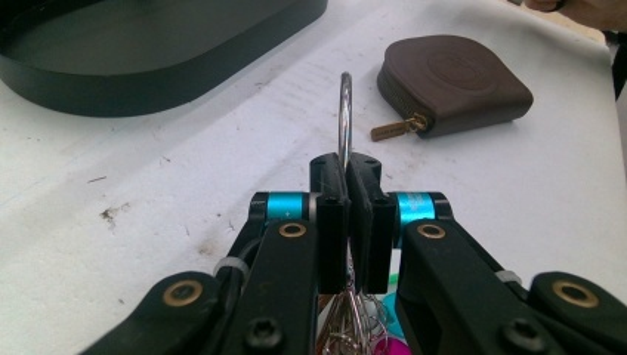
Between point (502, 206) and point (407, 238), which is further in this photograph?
point (502, 206)

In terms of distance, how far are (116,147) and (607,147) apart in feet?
1.196

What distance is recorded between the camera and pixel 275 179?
0.596 feet

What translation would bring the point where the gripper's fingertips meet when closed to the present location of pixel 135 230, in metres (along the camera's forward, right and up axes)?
(0.037, -0.094, -0.019)

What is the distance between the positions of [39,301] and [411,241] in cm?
14.4

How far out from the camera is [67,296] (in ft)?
0.419

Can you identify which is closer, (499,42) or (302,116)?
(302,116)

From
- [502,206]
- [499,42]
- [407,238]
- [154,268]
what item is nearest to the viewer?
[407,238]

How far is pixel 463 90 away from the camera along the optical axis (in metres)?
0.223

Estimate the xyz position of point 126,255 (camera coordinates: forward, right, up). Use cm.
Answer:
(14.2, -8.3, -3.5)

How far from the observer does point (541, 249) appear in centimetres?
18.6

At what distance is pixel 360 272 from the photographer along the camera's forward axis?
0.288 ft

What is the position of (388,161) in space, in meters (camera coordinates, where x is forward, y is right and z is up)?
(0.206, 0.049, 0.009)

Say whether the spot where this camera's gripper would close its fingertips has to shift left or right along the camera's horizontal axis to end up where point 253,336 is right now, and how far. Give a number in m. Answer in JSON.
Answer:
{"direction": "left", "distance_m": 0.019}

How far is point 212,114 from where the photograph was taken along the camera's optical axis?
0.204 meters

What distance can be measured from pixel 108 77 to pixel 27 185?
0.066m

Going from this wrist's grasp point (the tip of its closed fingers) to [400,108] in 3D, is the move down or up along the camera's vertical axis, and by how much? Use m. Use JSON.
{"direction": "up", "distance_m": 0.055}

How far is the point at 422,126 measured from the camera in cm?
21.5

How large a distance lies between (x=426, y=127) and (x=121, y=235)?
18.9 centimetres

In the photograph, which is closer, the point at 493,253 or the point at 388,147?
the point at 493,253

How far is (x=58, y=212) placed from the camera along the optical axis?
0.485 feet

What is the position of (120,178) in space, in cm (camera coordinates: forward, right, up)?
(16.5, -9.9, -0.1)

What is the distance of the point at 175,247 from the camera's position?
148 mm

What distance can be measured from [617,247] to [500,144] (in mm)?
94

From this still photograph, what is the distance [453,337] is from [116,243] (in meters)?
0.145

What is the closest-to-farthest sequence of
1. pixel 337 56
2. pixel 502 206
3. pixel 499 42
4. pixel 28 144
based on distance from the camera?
1. pixel 28 144
2. pixel 502 206
3. pixel 337 56
4. pixel 499 42

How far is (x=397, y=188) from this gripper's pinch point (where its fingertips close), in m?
0.091
